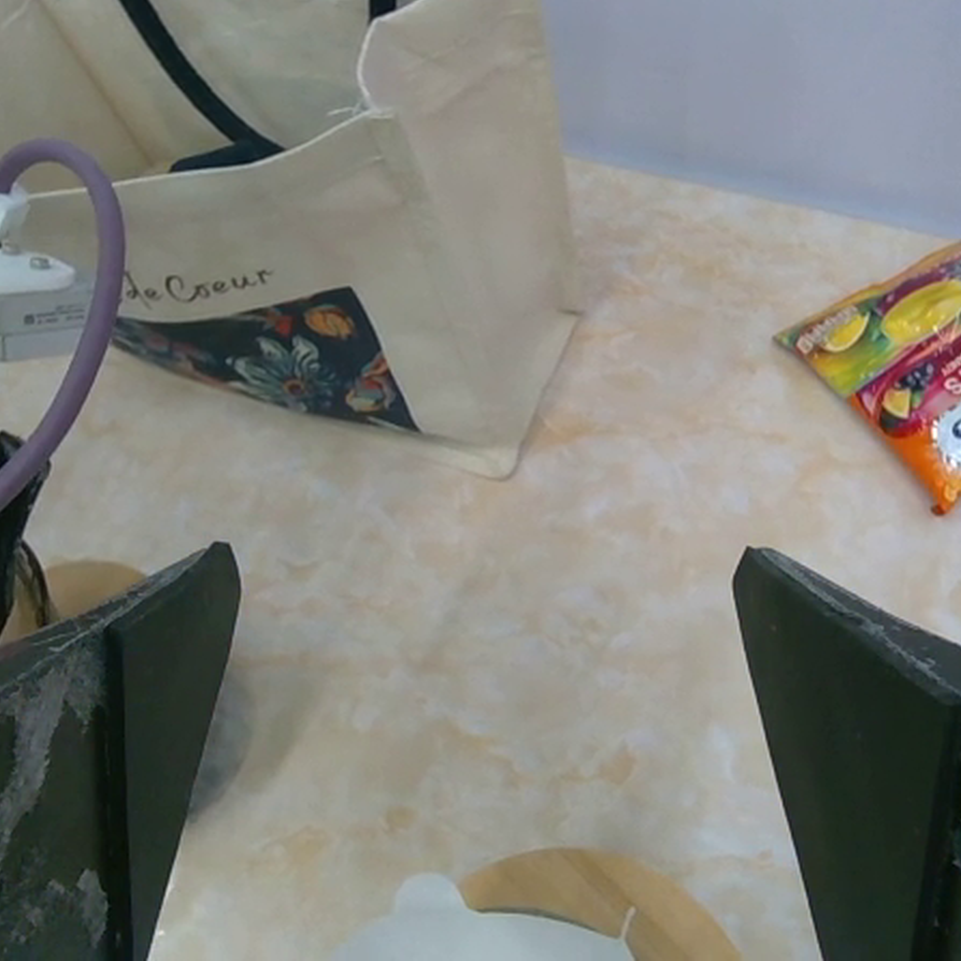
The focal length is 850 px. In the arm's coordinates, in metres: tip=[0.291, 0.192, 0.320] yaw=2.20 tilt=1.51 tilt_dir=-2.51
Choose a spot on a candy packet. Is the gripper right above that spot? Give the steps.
Candy packet: at (944, 353)
Going straight down, the gripper lands at: (568, 881)
Offset right in the picture ≈ 0.228 m
Offset up in the picture ≈ 0.254 m
Picture right, in the arm's axes = (cos(yaw), sin(yaw)) = (cos(2.20), sin(2.20)) = (-0.589, 0.808)
Picture up, in the arm's axes = (-sin(yaw), cos(yaw)) = (-0.808, -0.589)
Move = offset right × picture right + offset up × picture up = 0.228 × (-0.589, 0.808) + 0.254 × (-0.808, -0.589) = (-0.340, 0.035) m
Goal = tip + move = (0.291, 0.192) + (-0.340, 0.035) = (-0.049, 0.227) m
Distance to move = √((-0.340)² + 0.035²) = 0.342 m
Lined up (within 0.02 m)? 0.342 ≥ 0.02, so no
